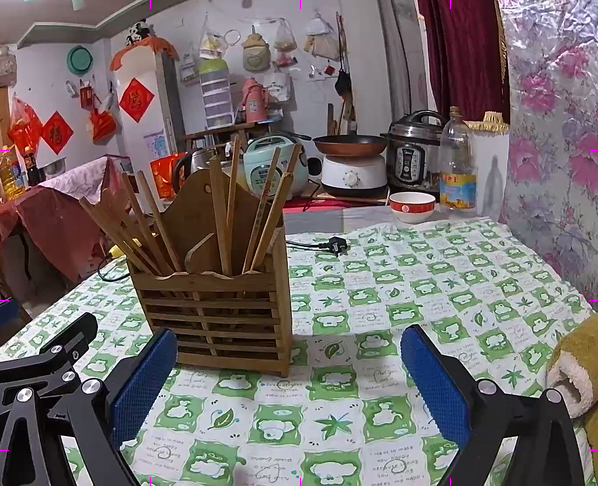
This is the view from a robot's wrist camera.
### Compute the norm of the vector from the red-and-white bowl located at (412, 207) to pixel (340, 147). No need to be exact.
Between the red-and-white bowl located at (412, 207) and pixel (340, 147), the distance is 309 millimeters.

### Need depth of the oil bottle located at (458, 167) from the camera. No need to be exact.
The oil bottle located at (458, 167) has a depth from the camera of 613 millimeters.

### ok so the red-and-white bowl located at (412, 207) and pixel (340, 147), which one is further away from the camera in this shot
Of the red-and-white bowl located at (412, 207) and pixel (340, 147), the camera is farther from pixel (340, 147).

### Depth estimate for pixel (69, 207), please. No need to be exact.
The distance from the camera to pixel (69, 207) is 1203 millimeters.

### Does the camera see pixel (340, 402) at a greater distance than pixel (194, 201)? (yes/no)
no

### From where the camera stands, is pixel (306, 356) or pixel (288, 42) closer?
Checking pixel (306, 356) against pixel (288, 42), the one with less depth is pixel (306, 356).

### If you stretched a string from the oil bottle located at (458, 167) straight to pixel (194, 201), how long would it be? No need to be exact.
The distance of the oil bottle located at (458, 167) from pixel (194, 201) is about 650 millimeters.

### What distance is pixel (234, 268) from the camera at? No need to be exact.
Along the camera's viewing axis, pixel (234, 268) is 269 millimeters out.

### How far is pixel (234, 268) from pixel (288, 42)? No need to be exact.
As the crow flies, pixel (234, 268) to pixel (288, 42) is 2414 millimeters.

